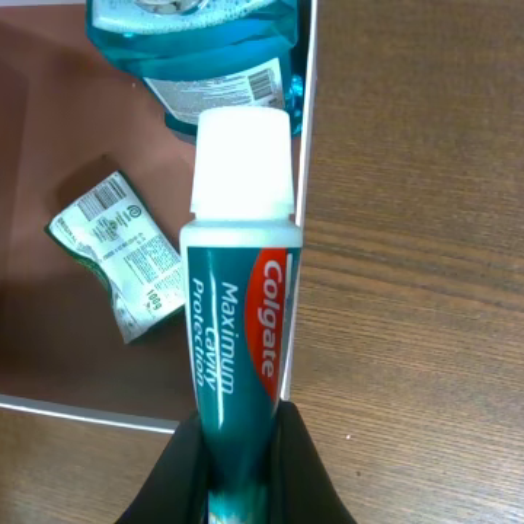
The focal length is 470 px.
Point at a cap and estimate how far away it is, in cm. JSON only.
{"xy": [242, 184], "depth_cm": 7.3}
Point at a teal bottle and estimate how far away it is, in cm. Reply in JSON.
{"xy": [205, 48], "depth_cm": 16.9}
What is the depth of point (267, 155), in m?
0.074
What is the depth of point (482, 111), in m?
0.263
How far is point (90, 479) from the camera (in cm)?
28.9
